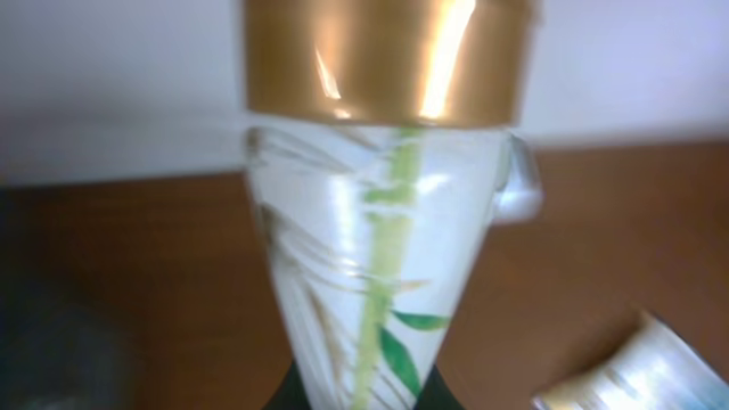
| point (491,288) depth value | 54.2 centimeters |
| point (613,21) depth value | 46.8 centimeters |
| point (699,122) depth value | 66.7 centimeters |
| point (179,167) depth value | 60.9 centimeters |
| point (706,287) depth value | 55.8 centimeters |
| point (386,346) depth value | 7.7 centimeters |
